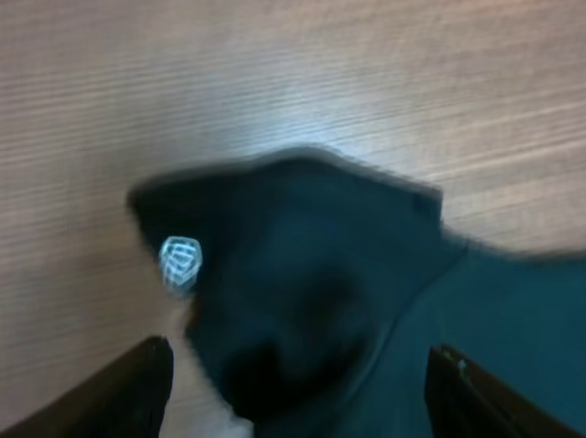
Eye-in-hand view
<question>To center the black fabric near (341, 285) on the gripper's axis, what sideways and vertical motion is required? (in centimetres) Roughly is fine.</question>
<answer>2 cm right; 4 cm down.</answer>
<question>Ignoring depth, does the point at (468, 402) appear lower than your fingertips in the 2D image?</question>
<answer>Yes.</answer>
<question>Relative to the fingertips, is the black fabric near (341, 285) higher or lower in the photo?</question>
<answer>Higher.</answer>
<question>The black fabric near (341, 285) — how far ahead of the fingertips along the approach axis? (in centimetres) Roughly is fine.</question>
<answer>9 cm.</answer>
